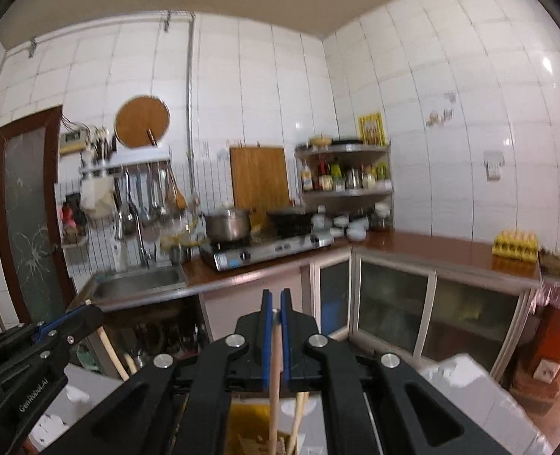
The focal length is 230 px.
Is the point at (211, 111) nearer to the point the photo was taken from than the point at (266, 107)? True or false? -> true
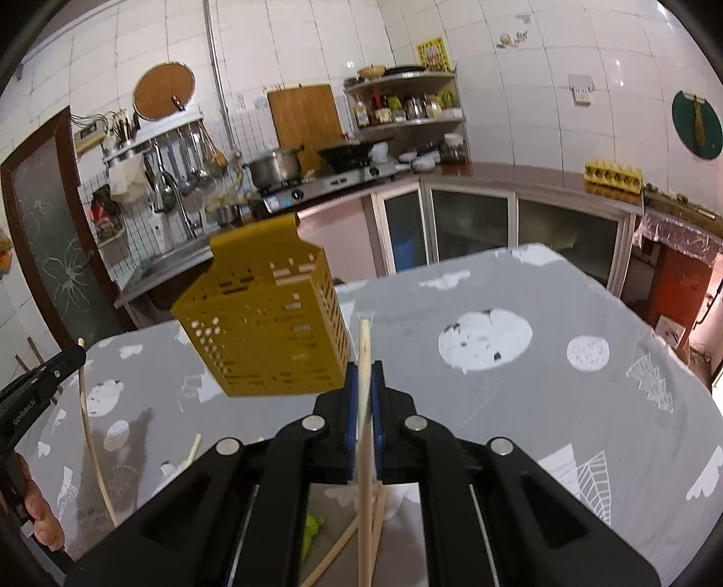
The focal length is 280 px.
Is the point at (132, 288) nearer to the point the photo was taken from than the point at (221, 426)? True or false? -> false
